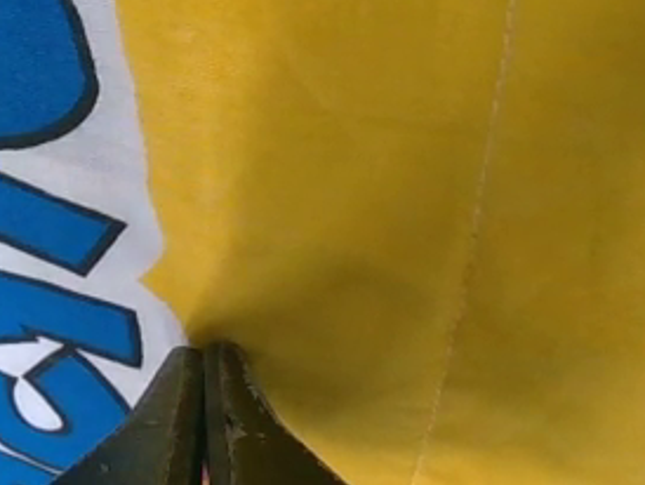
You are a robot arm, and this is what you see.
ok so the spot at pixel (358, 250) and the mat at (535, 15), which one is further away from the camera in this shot The spot at pixel (358, 250), I'd say.
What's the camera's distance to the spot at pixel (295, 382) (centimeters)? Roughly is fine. Somewhere near 14 centimeters.
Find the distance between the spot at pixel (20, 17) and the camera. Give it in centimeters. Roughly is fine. It's 10 centimeters away.
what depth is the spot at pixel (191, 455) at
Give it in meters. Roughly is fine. Maybe 0.10 meters.
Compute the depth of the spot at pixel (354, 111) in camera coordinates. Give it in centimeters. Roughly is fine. I'd say 10 centimeters.
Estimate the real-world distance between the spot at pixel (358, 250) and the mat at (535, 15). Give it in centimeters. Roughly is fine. I'd say 4 centimeters.
